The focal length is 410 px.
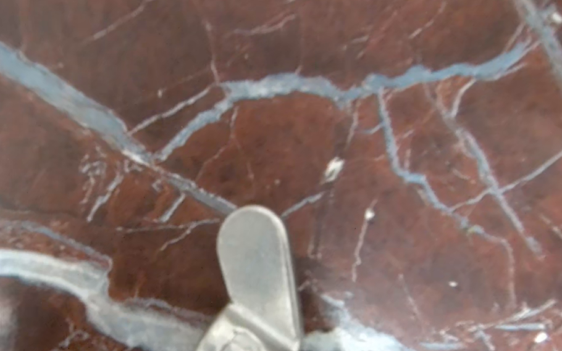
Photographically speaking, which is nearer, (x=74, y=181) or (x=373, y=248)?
(x=74, y=181)

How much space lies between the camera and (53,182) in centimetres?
7.8

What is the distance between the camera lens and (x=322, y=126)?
0.302ft

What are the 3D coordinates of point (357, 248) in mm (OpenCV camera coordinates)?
(16, 16, 99)

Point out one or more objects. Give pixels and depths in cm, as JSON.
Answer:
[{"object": "table", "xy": [244, 25], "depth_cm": 8.4}]

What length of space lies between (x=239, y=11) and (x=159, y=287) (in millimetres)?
56

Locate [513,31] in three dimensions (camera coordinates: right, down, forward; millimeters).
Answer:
(46, -27, 100)

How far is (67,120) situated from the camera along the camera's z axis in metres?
0.08

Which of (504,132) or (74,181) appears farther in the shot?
(504,132)

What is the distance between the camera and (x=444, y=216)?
0.339ft

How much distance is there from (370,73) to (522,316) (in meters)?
0.07

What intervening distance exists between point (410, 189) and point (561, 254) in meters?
0.04

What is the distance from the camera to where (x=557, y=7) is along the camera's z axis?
0.333 ft

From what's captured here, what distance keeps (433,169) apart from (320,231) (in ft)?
0.09

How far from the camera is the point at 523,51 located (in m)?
0.10

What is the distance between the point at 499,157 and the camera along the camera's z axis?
0.342 feet

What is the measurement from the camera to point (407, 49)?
0.309 ft
